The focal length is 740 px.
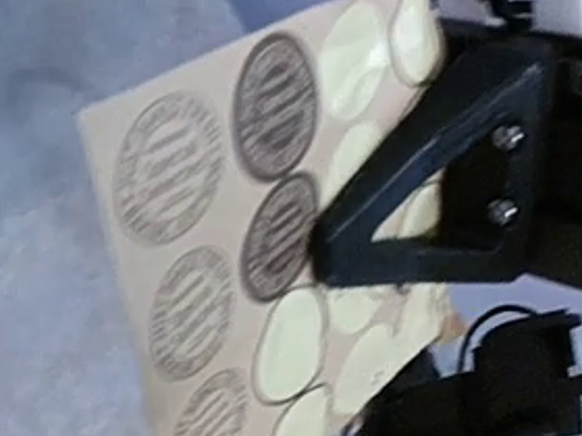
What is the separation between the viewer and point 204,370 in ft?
0.45

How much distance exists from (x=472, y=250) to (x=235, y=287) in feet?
0.25

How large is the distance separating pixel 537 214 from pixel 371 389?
0.07 m

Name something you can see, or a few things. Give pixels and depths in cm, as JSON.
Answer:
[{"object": "sheet", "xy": [181, 254], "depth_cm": 12.6}]

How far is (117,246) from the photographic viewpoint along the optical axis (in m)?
0.11

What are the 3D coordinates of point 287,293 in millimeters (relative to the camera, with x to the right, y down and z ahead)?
(-1, 16, 155)

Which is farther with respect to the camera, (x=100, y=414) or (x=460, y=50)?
(x=100, y=414)

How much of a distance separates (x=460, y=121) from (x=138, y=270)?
91 millimetres

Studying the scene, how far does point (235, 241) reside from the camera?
137 millimetres

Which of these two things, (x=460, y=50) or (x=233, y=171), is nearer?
(x=233, y=171)

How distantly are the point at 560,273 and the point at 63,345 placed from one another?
0.706ft

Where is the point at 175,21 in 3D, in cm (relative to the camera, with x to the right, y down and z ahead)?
(-7.9, -13.6, 49.2)

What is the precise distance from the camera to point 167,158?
117 mm

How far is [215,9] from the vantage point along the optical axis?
21.55 inches

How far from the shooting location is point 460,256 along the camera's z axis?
18.9 cm

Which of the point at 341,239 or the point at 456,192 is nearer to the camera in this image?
the point at 341,239

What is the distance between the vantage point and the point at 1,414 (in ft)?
0.90

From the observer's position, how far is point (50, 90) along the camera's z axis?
0.36m
